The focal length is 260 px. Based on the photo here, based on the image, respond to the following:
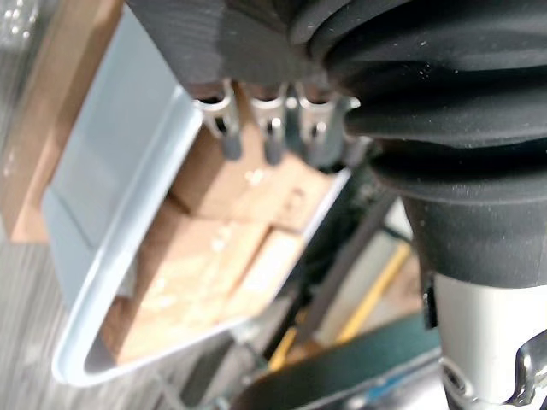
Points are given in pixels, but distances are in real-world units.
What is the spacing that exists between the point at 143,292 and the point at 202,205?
0.431ft

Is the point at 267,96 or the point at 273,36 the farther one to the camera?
the point at 267,96

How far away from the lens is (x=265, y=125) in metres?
0.146

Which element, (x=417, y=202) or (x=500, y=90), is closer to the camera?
(x=500, y=90)

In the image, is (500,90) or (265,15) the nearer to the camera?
(500,90)

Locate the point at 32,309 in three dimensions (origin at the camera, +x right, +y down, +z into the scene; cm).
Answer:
(-68.7, 26.9, 70.9)

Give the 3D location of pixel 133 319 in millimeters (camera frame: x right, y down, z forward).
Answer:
(-181, 131, 317)

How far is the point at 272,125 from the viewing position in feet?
0.478

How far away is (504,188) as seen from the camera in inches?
2.17

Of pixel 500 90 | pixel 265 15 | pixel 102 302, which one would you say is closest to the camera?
pixel 500 90

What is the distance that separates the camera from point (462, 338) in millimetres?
76

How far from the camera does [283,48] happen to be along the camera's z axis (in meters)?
0.088

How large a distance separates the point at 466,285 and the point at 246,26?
0.096 metres

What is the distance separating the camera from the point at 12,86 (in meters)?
0.444

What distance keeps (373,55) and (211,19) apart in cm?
4.6

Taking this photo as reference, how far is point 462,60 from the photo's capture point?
0.169ft

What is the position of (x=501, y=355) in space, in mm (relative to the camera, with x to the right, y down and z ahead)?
(60, 39, 70)

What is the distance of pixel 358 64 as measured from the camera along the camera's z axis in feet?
0.212

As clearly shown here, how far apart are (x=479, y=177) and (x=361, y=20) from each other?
0.139 feet

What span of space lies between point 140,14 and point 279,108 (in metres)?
0.071

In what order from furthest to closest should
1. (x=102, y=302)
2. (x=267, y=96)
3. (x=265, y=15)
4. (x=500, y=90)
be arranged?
(x=102, y=302) → (x=267, y=96) → (x=265, y=15) → (x=500, y=90)

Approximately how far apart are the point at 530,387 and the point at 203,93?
154 millimetres

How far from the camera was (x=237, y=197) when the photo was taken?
33.0 centimetres
